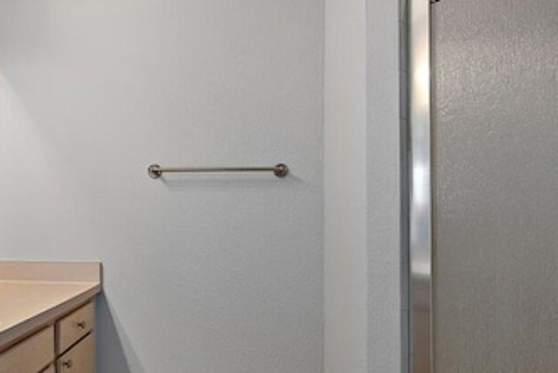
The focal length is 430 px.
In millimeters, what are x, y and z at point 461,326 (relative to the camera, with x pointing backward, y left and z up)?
(-1347, -497, -410)

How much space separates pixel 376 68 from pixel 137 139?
1044 mm

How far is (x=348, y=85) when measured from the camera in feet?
5.67

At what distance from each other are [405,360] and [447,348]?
0.12 meters

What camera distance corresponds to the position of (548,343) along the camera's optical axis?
4.10 feet

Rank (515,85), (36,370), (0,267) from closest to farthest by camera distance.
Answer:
1. (36,370)
2. (515,85)
3. (0,267)

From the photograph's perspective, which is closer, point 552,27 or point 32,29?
point 552,27

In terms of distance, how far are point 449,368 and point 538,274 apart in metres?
0.34

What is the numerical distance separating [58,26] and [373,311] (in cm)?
184

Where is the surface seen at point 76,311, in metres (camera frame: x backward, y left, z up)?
(-1.56, 0.81, -0.50)

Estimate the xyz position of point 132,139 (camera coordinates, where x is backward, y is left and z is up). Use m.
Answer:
(-1.96, 0.69, 0.22)

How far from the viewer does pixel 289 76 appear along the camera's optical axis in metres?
2.09

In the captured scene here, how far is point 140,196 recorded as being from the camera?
193 centimetres

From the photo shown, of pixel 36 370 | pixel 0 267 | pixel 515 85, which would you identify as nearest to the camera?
pixel 36 370

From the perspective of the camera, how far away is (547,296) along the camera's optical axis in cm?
127

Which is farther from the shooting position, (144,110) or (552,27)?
(144,110)

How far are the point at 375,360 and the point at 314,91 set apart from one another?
1193 mm

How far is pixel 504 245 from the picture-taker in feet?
4.37

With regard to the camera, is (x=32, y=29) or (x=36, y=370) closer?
(x=36, y=370)

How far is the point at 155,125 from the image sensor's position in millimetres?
1982

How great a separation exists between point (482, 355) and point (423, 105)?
2.39ft

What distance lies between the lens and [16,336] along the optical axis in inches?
40.2

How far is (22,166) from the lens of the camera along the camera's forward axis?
6.15ft
